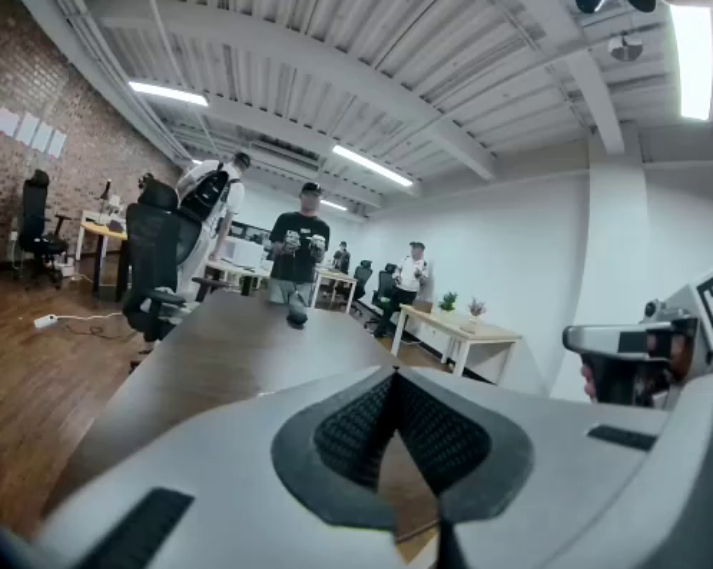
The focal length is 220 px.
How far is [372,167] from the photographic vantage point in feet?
8.540

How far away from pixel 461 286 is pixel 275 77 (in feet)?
12.132

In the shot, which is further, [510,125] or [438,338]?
[438,338]

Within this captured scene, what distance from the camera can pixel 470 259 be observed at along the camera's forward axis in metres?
2.696

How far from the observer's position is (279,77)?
75.39 inches

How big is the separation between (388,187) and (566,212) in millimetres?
3819

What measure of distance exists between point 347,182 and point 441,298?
370.2 centimetres

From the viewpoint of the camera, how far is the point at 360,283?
4591mm

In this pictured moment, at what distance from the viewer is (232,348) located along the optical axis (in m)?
0.632

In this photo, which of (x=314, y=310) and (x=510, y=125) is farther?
(x=510, y=125)

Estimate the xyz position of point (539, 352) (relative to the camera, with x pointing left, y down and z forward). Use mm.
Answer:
(-1816, 760, 1709)

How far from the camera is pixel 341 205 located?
558.8 cm

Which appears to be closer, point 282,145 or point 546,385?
point 546,385

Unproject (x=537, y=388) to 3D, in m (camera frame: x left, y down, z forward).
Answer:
(-1.778, 1.133, 1.654)

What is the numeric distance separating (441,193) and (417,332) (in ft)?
8.005

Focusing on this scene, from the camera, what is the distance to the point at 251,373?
1.769 feet

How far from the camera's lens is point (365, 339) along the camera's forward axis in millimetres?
1028

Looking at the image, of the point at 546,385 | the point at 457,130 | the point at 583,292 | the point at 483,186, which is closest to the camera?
the point at 583,292

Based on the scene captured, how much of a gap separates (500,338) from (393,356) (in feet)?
4.548

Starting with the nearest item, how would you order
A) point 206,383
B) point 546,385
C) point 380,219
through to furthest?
point 206,383, point 546,385, point 380,219

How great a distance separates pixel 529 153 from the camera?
183.4 cm

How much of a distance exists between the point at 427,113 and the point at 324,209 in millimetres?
4295

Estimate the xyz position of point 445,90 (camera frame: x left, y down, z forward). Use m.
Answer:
(-0.829, -1.928, 1.512)
